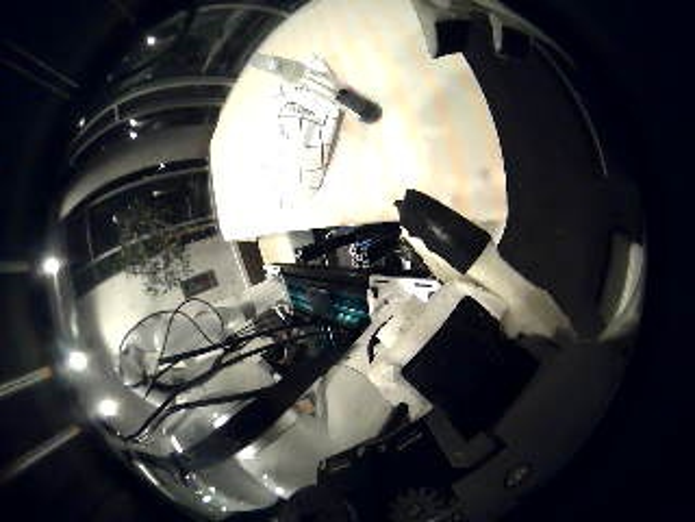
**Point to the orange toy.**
not in frame

